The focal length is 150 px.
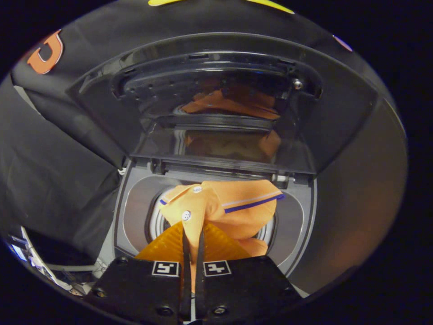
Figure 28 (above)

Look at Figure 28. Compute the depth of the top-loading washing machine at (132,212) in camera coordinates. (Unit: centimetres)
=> approx. 25.3 cm
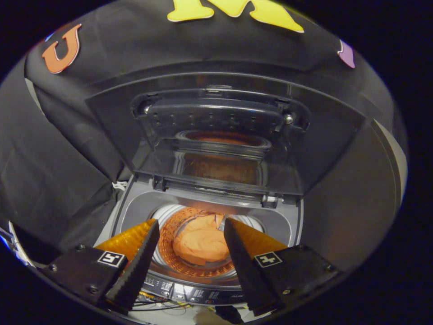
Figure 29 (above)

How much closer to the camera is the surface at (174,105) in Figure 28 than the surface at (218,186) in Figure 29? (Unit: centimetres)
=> 13.5 cm
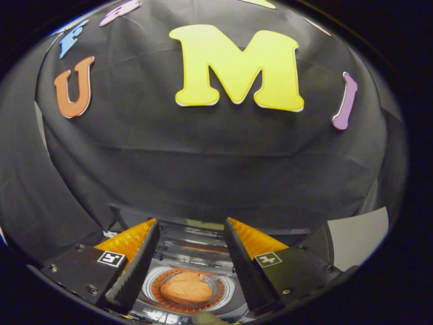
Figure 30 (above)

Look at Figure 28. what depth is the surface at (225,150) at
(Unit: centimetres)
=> approx. 19.9 cm
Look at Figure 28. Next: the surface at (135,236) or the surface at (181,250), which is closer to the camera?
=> the surface at (181,250)
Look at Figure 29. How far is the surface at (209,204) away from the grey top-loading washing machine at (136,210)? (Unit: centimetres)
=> approx. 17.0 cm
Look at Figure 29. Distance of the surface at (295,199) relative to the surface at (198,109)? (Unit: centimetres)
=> approx. 24.3 cm
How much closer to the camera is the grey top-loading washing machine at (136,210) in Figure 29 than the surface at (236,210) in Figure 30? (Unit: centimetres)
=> 37.8 cm
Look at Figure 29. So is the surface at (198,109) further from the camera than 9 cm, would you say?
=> yep
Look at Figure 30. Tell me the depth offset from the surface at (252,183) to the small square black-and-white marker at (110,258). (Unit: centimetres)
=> approx. -49.4 cm
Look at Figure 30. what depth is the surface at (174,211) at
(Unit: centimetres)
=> approx. 67.6 cm
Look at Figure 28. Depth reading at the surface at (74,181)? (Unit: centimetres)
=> approx. 60.2 cm
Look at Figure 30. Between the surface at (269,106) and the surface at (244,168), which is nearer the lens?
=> the surface at (269,106)
